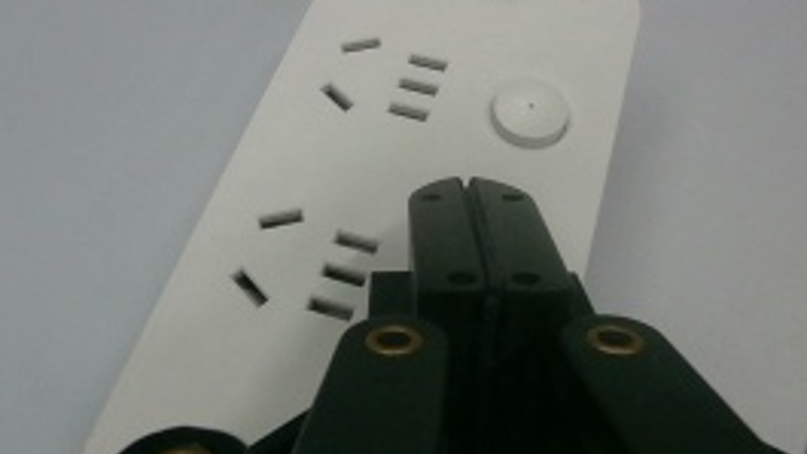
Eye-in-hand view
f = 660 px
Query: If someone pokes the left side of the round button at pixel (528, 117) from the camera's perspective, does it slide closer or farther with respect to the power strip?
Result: farther
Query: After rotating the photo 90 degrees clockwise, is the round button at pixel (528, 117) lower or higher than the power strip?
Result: lower
